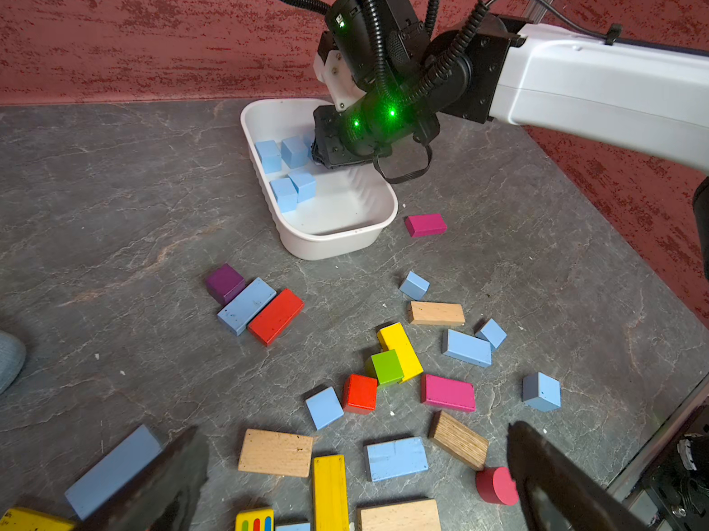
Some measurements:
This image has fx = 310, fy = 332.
Q: Does a tool sliding straight from the blue block near (245, 307) to the pink block near (447, 393) move toward the image's left edge?
Options: no | yes
A: no
Q: Would it be a mistake to describe the blue block near (245, 307) as being to the left of the pink block near (447, 393) in this photo?
Options: no | yes
A: no
